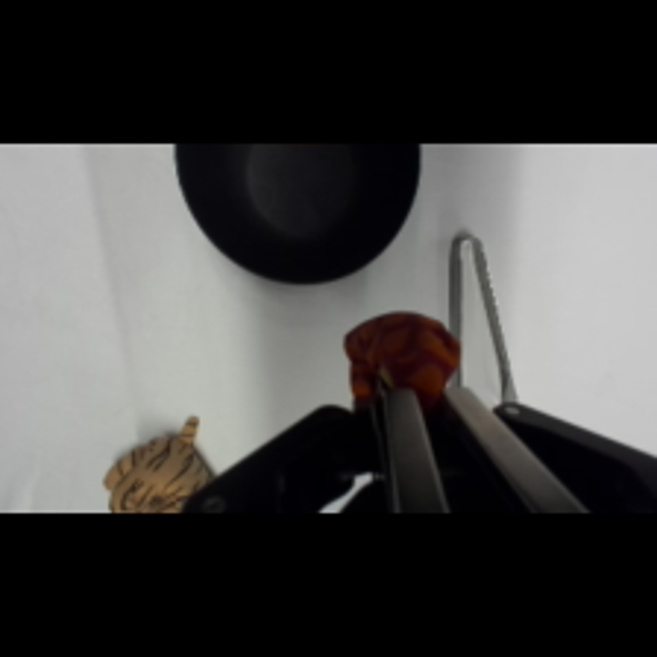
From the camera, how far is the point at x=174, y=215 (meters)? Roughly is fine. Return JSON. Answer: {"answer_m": 0.31}
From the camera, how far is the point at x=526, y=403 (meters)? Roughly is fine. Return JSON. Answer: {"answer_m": 0.38}
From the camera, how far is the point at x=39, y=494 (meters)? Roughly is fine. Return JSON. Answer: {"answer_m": 0.37}
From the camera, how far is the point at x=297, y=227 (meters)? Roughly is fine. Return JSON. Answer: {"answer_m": 0.32}
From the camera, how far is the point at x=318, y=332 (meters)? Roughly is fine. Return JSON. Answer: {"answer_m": 0.35}
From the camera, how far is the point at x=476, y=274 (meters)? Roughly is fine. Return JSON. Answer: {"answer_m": 0.34}
